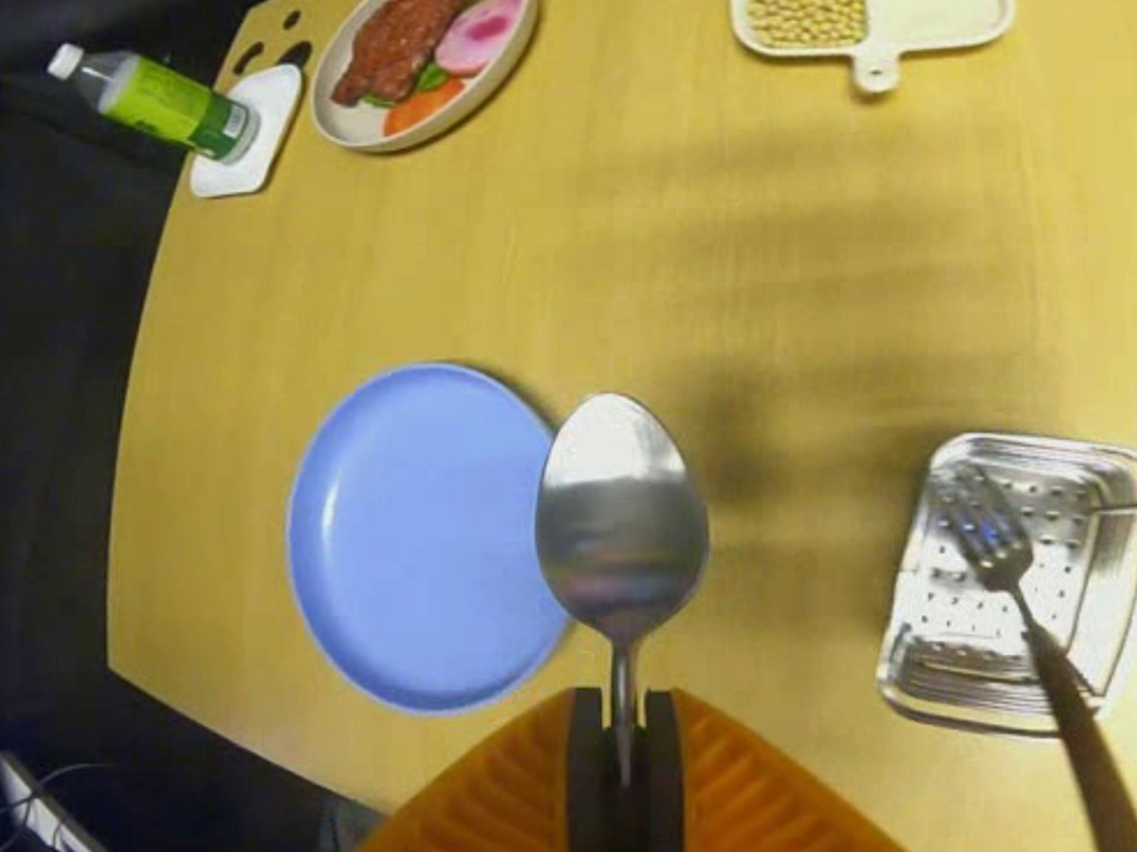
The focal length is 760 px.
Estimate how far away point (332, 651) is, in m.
0.403
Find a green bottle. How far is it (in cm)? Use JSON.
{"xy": [158, 98], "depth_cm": 49.4}
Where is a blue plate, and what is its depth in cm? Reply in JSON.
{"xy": [413, 533], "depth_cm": 41.4}
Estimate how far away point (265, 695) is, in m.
0.465
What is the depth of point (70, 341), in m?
0.845
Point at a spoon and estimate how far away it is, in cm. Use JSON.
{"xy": [621, 533], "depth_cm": 13.8}
